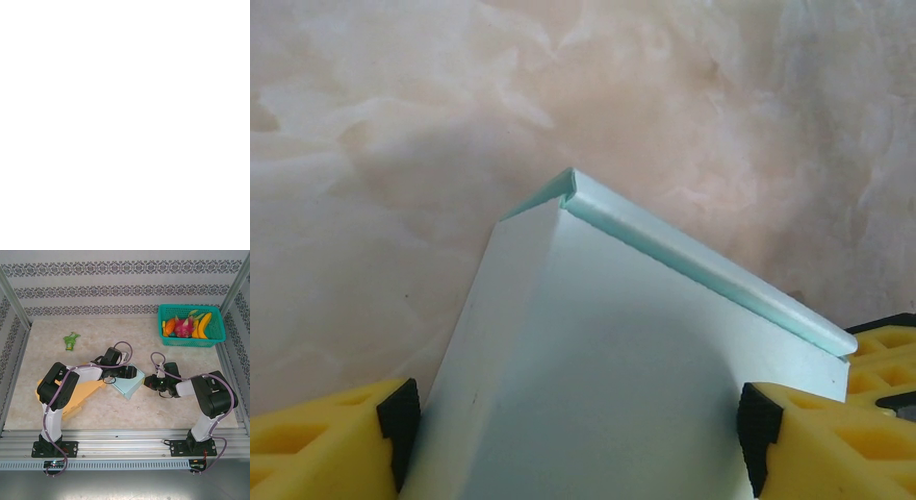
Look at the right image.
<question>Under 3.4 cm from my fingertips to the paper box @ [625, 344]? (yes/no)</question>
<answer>Yes.</answer>
